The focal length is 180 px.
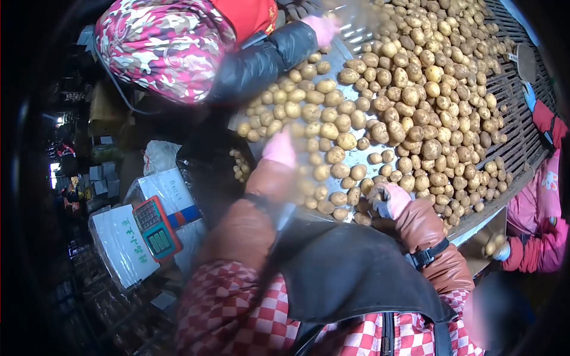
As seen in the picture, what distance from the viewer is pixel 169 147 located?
1.05 m

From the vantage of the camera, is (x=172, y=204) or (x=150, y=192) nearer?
(x=150, y=192)

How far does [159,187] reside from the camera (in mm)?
718

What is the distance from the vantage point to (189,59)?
0.20 meters

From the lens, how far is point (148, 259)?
0.69 m

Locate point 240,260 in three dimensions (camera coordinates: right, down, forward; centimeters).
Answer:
(-9.4, 14.1, 28.1)

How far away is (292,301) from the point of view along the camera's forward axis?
169mm

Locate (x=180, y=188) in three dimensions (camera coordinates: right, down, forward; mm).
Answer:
(-624, 57, 850)

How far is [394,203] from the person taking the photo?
1.221 feet

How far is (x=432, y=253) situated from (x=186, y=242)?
94.9cm

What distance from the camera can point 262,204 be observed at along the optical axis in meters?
0.38

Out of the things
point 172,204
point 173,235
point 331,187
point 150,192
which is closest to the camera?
point 331,187

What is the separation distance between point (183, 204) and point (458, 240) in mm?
1185

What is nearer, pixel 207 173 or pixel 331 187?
pixel 331 187

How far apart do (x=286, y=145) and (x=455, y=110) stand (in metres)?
0.48

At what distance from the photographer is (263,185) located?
1.272 ft

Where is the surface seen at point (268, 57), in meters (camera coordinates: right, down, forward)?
(-0.056, -0.246, 0.312)

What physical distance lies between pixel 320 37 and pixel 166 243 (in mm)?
863

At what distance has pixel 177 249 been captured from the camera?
59.6 cm

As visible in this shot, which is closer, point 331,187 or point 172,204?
point 331,187

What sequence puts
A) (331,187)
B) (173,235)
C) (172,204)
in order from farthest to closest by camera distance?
(172,204) → (173,235) → (331,187)

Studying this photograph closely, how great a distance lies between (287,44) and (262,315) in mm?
460

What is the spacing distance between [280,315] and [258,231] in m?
0.21
